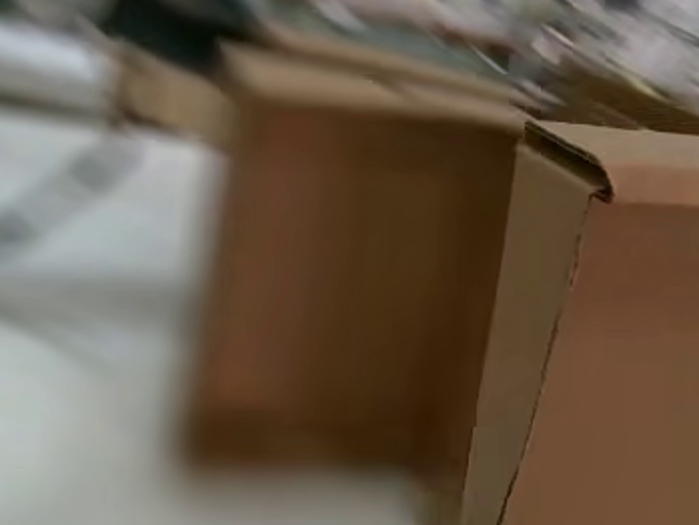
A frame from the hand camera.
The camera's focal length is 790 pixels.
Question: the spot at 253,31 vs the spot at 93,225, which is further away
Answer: the spot at 93,225

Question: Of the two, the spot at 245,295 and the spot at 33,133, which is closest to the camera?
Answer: the spot at 245,295

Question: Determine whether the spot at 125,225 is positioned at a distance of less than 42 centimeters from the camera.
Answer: no

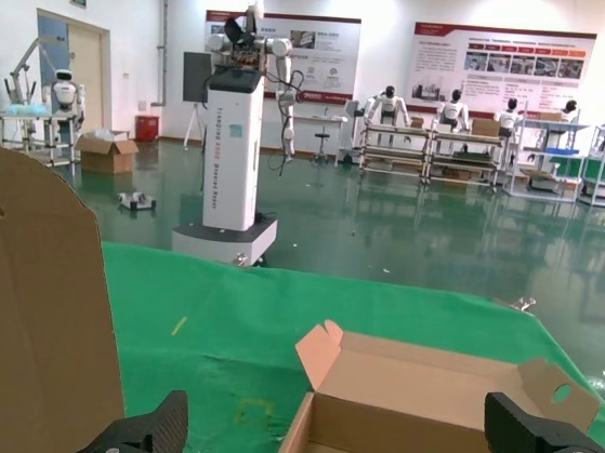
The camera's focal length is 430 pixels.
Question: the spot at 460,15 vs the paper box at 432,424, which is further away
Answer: the spot at 460,15

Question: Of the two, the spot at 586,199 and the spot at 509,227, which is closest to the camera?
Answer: the spot at 509,227

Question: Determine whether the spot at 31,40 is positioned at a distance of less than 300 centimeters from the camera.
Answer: no

